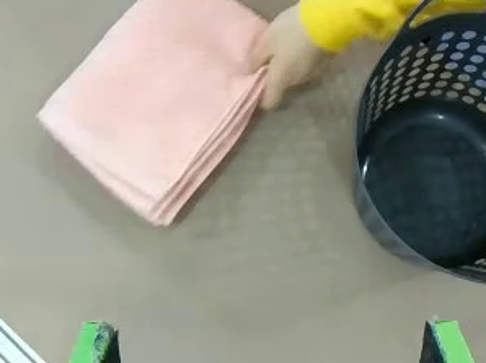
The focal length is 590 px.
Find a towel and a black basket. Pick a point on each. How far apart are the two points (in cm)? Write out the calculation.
Towel: pixel (159, 103), depth ≈ 64.3 cm
Black basket: pixel (481, 152), depth ≈ 68.5 cm
Difference across the image ≈ 38.6 cm
Depth difference = 68.5 - 64.3 = 4.2 cm
Straight-line distance = √(difference across the image² + depth difference²) = √(38.6² + 4.2²) = 38.8 cm
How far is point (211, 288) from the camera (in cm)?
66.8
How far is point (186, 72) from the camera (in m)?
0.64
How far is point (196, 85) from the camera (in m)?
0.64
